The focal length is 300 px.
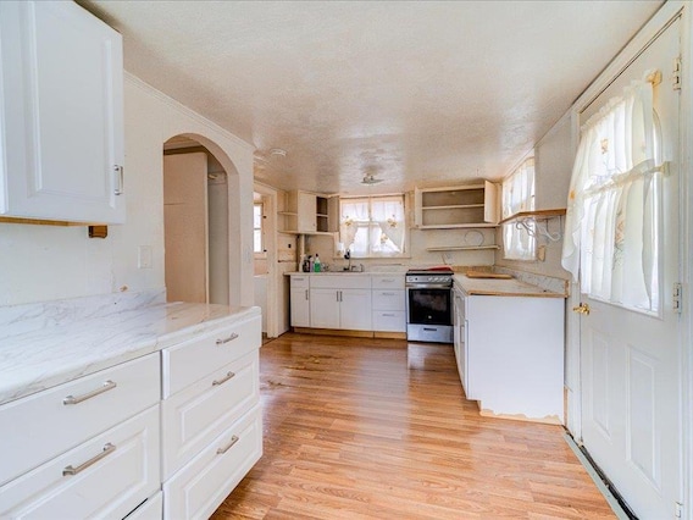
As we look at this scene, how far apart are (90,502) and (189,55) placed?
174 cm

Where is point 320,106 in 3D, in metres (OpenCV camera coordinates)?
(-0.16, -0.98, 1.93)

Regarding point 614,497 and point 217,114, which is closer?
point 614,497

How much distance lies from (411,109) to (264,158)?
65.1 inches

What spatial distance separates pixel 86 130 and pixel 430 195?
4.08m

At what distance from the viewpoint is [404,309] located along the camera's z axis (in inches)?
165

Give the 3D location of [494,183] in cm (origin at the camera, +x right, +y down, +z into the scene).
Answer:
(199, -102, 389)

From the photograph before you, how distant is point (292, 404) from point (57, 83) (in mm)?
2279

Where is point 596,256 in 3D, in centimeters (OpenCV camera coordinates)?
(133, -2, 153)

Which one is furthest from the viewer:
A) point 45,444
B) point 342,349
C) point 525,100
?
point 342,349

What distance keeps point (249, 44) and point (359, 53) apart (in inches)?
19.5

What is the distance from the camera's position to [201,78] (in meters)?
1.64

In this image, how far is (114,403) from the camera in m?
0.93

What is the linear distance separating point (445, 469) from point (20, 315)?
2087 millimetres

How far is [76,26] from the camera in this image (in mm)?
1151

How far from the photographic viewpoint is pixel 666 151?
1081 mm

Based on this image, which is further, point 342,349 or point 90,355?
point 342,349

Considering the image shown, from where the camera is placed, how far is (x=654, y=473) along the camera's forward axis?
117cm

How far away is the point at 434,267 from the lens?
4375 millimetres

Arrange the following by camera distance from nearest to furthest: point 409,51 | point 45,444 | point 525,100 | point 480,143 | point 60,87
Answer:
point 45,444
point 60,87
point 409,51
point 525,100
point 480,143

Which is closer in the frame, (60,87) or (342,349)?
(60,87)

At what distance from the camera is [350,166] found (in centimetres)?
330

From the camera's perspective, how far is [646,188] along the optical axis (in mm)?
1142
